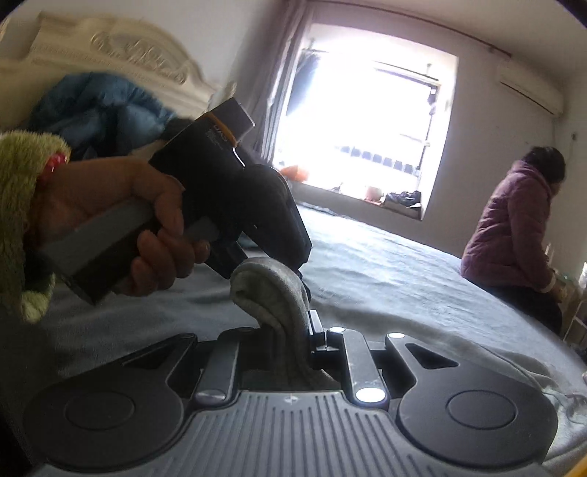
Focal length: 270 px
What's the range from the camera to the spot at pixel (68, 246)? 10.9 centimeters
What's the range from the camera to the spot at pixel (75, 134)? 57.8 centimeters
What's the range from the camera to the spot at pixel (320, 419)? 4.9 centimeters
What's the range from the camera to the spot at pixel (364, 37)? 216.5 centimeters
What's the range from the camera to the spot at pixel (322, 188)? 246.7 centimeters
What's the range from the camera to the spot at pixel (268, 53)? 215.8 centimeters
